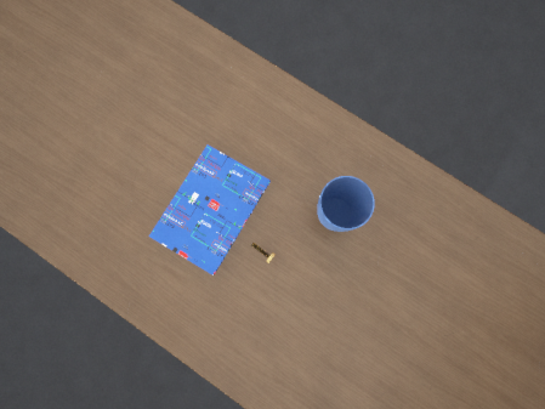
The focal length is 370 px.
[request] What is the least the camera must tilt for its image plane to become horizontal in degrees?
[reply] 10 deg.
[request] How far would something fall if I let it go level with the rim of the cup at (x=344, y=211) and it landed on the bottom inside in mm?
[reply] 111 mm.
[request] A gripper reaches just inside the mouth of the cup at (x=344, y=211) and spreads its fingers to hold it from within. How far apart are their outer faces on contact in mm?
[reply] 74 mm.
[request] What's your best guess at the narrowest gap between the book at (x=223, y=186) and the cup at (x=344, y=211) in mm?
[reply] 94 mm.
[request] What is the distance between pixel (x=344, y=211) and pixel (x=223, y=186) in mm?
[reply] 212 mm.
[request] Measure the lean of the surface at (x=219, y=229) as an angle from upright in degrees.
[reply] 90 deg.
